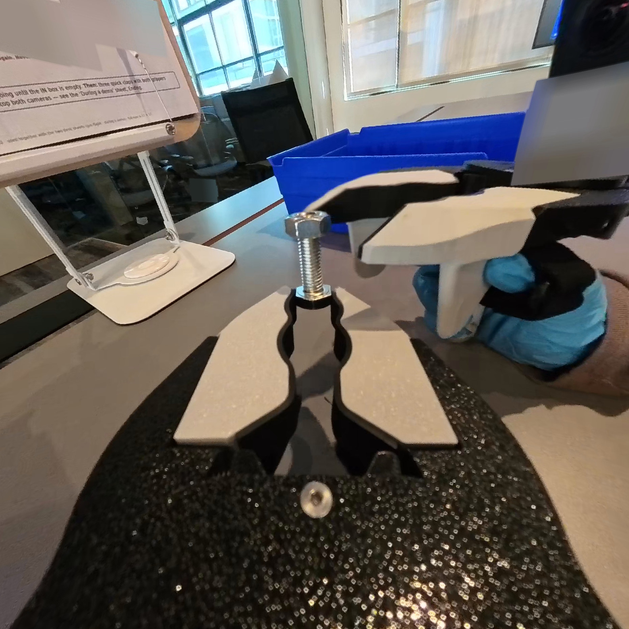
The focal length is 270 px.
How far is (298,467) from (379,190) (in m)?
0.156

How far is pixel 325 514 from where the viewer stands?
0.049 m

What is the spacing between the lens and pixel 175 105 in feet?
1.153

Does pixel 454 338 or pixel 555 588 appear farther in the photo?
pixel 454 338

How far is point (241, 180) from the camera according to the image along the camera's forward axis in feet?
10.824

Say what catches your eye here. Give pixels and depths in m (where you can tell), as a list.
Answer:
- nut (313, 293): 0.124 m
- silver hex bolt (309, 257): 0.115 m
- blue bin (403, 151)

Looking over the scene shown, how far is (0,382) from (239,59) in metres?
5.754

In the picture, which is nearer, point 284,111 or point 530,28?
point 284,111

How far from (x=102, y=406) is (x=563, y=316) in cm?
31.7

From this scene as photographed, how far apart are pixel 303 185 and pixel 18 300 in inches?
17.39

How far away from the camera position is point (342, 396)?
7.4 centimetres

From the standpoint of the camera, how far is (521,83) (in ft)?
9.235

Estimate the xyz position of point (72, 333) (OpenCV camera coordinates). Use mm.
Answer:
(-271, 22, 303)

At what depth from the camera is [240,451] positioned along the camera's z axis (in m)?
0.061

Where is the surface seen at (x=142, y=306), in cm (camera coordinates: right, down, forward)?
(-20.1, -0.9, 31.8)

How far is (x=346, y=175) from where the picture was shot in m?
0.327

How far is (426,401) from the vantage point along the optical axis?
0.240ft

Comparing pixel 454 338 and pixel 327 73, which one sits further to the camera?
pixel 327 73
